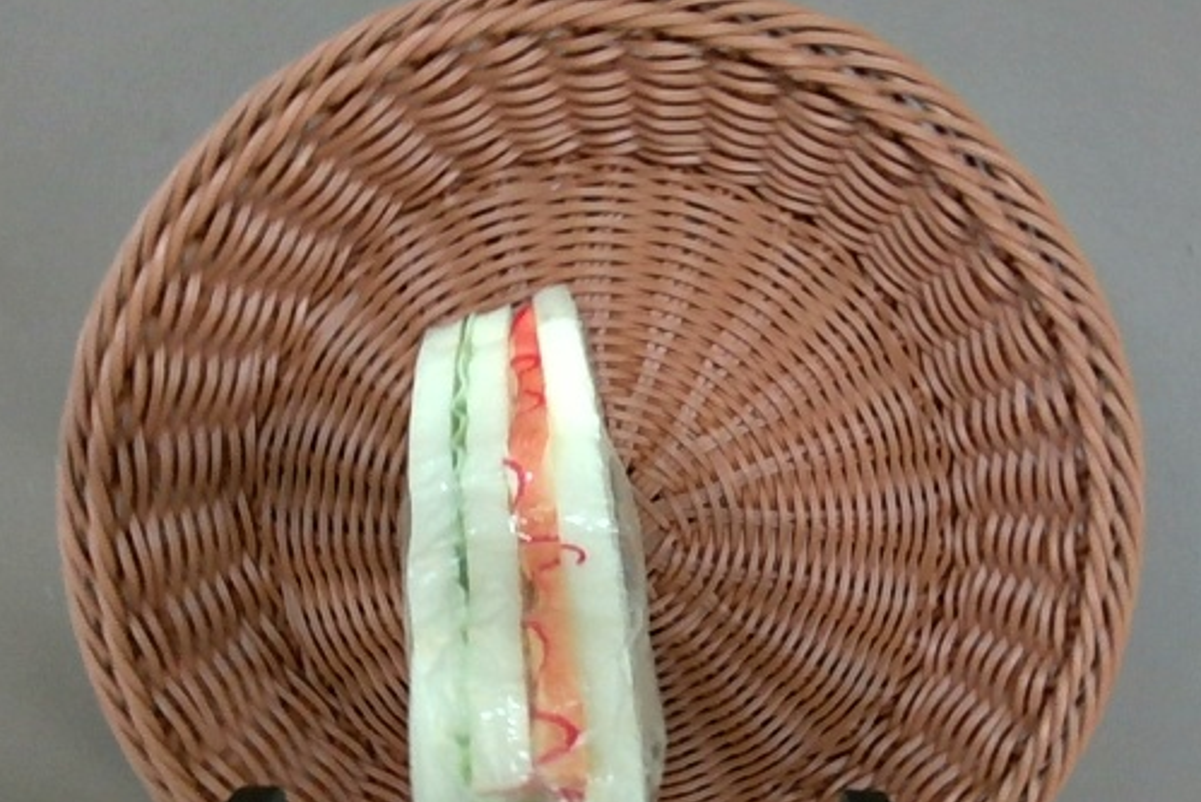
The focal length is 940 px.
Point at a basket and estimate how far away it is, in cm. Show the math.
Pixel: (855, 343)
Edge pixels: (153, 791), (1047, 205)
Apparent span = √((1047 − 153)² + (791 − 205)²) = 1069 px
Actual span ≈ 29.0 cm
Depth = focal length × actual span / apparent span = 940 × 29.0 / 1069 = 25.5 cm
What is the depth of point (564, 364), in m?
0.245
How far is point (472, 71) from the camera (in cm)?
24.1
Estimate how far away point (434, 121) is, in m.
0.253
